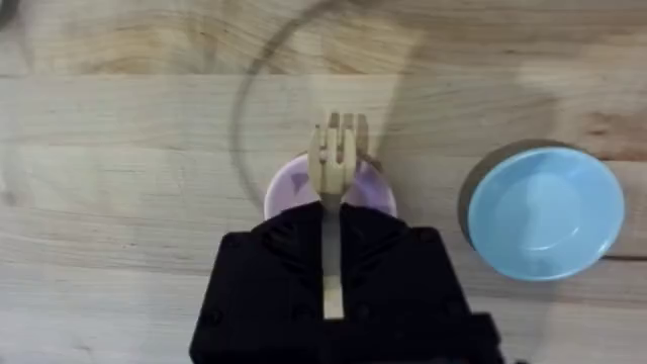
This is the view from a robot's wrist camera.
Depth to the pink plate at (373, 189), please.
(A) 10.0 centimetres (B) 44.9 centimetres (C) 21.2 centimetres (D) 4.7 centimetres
C

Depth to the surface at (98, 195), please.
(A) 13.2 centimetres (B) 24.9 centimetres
B

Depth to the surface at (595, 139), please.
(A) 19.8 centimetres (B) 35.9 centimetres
A

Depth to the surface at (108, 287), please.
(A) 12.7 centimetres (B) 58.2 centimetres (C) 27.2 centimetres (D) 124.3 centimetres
C

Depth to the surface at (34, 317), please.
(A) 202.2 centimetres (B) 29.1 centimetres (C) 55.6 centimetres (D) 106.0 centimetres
B

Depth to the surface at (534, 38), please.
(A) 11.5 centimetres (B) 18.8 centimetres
B

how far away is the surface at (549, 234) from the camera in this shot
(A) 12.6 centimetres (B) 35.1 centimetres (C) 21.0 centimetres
C

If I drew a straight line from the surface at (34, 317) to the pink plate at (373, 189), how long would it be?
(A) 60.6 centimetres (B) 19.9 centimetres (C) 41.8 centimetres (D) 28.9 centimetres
D

